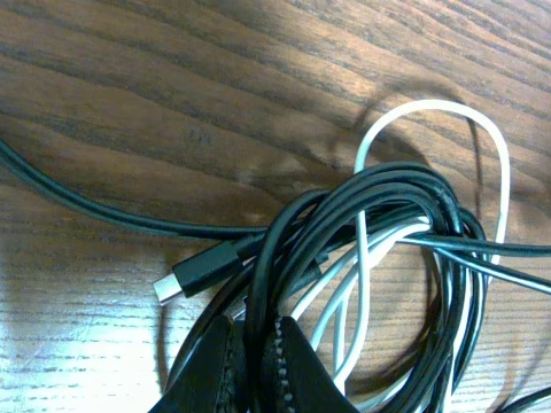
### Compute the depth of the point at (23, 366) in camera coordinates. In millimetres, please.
Around 100 millimetres.

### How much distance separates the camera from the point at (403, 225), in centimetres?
Around 12.8 centimetres.

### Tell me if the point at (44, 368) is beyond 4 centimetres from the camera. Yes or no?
Yes.

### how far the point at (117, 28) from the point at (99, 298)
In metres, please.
Around 0.077 metres.

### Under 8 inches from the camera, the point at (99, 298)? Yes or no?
Yes.

